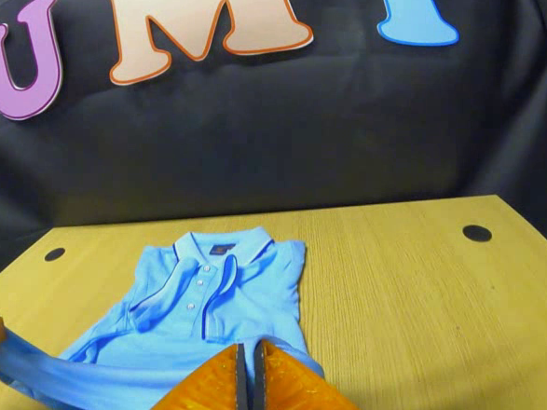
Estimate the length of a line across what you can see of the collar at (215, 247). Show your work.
Real span ~ 16.3 cm
Edges: (175, 251), (269, 244)
Apparent span = sqrt((269 - 175)**2 + (251 - 244)**2) = 94 px
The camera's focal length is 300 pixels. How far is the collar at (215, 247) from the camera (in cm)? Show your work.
Distance = focal length * real span / apparent span = 300 * 16.3 / 94 = 52.0 cm
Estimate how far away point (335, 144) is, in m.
0.494
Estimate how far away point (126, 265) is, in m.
0.480
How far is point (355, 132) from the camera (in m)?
0.477
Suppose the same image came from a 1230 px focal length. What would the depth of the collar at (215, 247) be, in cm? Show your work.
Distance = focal length * real span / apparent span = 1230 * 16.3 / 94 = 213.3 cm
